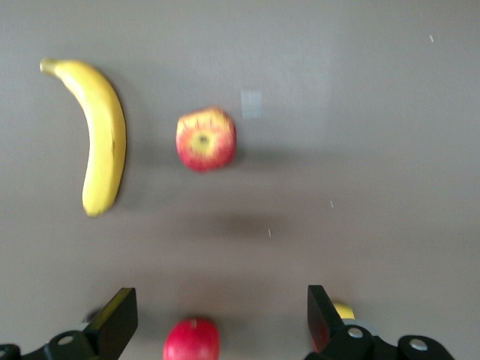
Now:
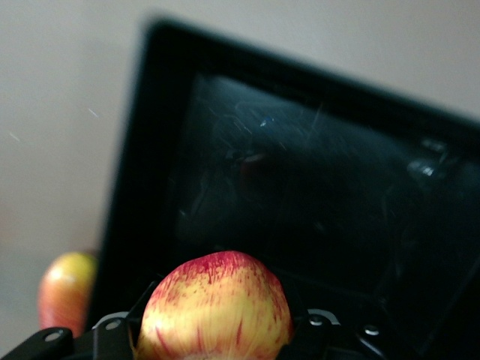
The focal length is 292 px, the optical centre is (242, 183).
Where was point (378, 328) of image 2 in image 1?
on the gripper
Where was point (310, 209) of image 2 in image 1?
out of view
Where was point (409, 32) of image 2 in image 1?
out of view
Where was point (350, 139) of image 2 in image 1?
out of view
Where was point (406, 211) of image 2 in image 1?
out of view
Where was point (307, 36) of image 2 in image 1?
out of view
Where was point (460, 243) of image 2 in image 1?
out of view
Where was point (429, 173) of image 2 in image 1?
out of view
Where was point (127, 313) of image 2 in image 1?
on the gripper
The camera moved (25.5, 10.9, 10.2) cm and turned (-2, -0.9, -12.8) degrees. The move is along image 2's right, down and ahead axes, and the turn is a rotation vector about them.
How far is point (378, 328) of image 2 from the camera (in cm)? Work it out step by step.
Match in image 1: it moves with the camera, so can't triangulate
Depth ≈ 10.4 cm
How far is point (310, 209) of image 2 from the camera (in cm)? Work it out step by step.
Match in image 1: out of view, so can't triangulate
Depth ≈ 27.3 cm
